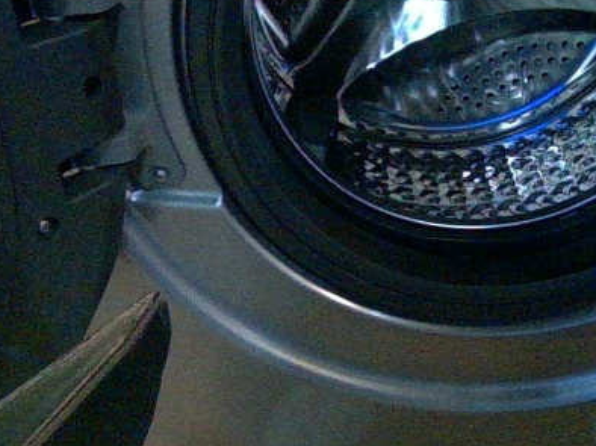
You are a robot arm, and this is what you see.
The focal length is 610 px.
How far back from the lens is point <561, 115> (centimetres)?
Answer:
73.0
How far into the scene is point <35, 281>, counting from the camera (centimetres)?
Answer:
30.6
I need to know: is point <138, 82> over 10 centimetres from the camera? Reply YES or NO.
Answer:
YES
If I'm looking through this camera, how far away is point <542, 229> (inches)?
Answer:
17.7
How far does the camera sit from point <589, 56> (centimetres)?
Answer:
73.6
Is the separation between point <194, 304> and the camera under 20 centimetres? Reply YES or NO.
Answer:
NO
